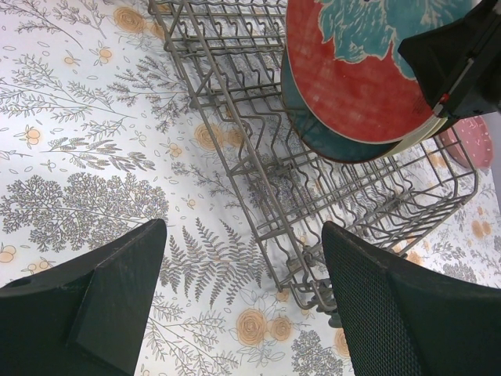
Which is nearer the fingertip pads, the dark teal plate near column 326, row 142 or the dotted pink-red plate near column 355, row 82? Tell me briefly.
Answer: The nearer one: the dotted pink-red plate.
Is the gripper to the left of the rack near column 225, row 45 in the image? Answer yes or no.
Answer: no
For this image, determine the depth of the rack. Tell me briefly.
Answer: 17.7 inches.
